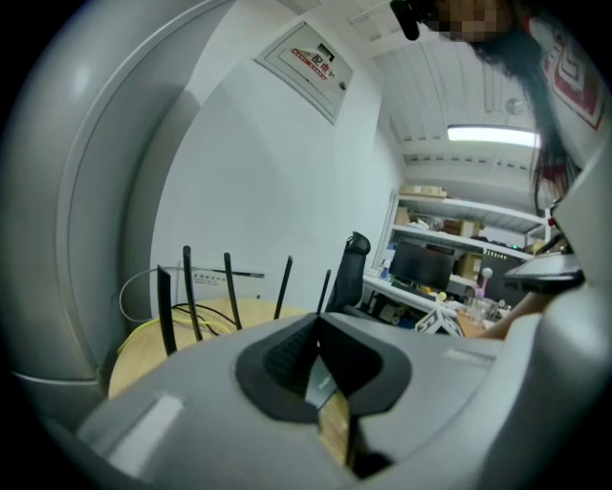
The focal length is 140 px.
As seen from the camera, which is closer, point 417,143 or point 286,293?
point 286,293

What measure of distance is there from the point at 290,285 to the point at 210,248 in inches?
14.42

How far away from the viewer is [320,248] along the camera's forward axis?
0.70 meters

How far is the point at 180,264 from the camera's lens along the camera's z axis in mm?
343

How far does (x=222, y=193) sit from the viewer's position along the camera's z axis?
383mm

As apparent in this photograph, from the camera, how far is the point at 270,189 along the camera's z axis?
47.4 centimetres

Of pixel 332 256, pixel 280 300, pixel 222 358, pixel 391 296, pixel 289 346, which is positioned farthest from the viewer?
pixel 391 296

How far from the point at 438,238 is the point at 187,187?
193.5 centimetres

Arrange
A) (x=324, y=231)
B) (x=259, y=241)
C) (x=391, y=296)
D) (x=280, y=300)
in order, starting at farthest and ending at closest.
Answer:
(x=391, y=296) > (x=324, y=231) > (x=259, y=241) > (x=280, y=300)

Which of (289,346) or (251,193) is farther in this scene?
(251,193)

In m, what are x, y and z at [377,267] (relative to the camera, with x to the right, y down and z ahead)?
(0.781, 0.282, 1.533)

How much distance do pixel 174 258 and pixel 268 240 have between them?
31.2 centimetres

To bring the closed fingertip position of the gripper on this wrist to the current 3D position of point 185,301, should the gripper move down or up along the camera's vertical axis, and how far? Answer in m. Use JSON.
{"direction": "down", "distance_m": 0.137}

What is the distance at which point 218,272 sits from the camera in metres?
0.42

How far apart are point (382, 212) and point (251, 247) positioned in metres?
1.48

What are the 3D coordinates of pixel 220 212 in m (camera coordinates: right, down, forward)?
(-0.266, -0.090, 0.393)

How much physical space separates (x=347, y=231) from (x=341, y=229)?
56 millimetres

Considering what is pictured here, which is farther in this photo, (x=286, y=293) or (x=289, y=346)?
(x=286, y=293)

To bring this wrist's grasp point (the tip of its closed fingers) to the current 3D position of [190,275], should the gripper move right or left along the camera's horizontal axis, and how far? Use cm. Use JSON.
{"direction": "left", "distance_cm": 15.0}

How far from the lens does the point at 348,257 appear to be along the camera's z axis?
1.02 meters

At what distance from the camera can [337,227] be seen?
0.74m

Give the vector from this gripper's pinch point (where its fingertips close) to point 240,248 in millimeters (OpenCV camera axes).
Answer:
(-236, -34, 349)

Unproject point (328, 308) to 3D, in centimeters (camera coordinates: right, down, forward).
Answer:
(13.1, 43.0, 88.5)

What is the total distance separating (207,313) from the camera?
31.0 cm

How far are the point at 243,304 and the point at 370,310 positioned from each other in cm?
146.4

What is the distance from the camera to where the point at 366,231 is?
1.33 metres

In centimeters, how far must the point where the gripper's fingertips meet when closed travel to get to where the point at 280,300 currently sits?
21.1
